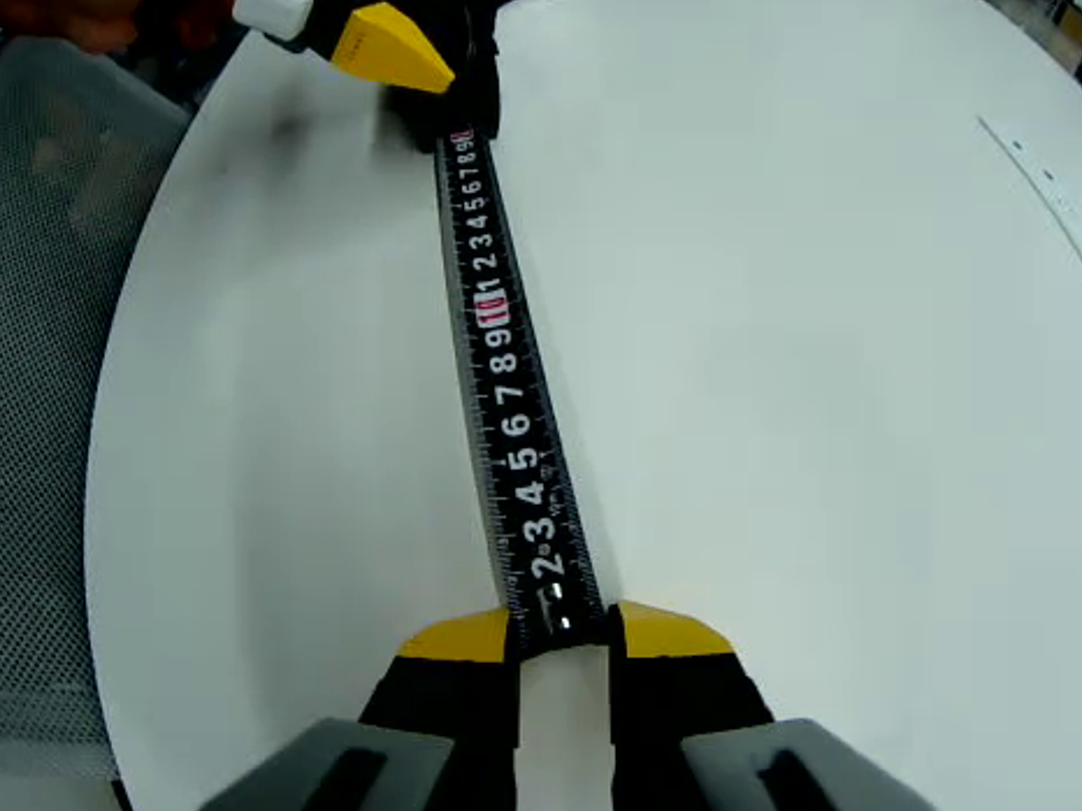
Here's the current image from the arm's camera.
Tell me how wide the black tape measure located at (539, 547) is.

2.2 centimeters

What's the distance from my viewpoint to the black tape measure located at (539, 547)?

Roughly 11.6 centimeters.

